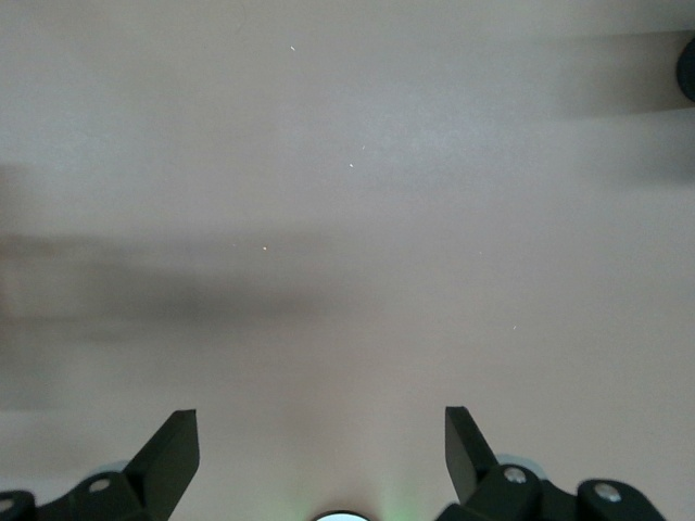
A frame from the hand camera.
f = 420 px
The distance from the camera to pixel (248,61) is fifty-six centimetres.
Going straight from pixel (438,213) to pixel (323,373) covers thirty centimetres.
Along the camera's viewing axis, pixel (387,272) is sixty-two centimetres out.
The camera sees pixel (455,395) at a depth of sixty-six centimetres.
